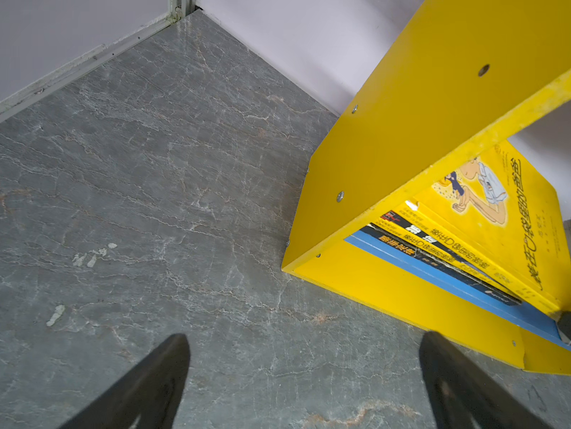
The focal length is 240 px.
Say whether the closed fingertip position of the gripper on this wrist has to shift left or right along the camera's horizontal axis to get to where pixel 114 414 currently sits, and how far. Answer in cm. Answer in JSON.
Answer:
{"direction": "left", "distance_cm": 4.8}

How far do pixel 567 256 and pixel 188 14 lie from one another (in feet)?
2.24

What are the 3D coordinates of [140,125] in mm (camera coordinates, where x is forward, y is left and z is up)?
(330, 193, 111)

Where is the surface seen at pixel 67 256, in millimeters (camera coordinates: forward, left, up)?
(250, 215, -39)

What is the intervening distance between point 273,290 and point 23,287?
238mm

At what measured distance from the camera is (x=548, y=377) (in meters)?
0.45

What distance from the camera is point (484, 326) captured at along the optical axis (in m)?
0.42

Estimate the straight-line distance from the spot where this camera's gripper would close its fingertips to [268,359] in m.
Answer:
0.21

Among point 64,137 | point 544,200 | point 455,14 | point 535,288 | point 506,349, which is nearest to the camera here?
point 455,14

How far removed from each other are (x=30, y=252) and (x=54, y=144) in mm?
117

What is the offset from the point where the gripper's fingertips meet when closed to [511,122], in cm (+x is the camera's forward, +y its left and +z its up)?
(0.3, -9.3, 8.7)

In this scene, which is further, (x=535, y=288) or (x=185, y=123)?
(x=185, y=123)

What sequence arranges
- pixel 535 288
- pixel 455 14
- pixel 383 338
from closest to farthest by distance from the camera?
pixel 455 14 → pixel 535 288 → pixel 383 338

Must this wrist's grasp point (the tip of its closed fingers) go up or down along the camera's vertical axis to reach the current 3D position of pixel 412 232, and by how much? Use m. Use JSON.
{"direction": "up", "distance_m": 0.036}

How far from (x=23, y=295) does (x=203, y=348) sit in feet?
0.54

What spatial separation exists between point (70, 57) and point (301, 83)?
0.36 meters

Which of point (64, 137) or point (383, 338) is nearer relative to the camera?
point (64, 137)

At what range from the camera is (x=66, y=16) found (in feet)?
1.05

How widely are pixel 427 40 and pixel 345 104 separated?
32.5cm

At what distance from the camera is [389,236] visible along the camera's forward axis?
0.662 ft

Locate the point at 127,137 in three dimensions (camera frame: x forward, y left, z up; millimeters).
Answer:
(317, 201, 92)

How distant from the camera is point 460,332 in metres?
0.39

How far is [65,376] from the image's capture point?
0.22 m

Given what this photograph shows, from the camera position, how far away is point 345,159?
0.25 m

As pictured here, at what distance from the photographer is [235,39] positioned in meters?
0.47

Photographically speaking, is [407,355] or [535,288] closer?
[535,288]

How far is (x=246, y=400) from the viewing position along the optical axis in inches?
10.14
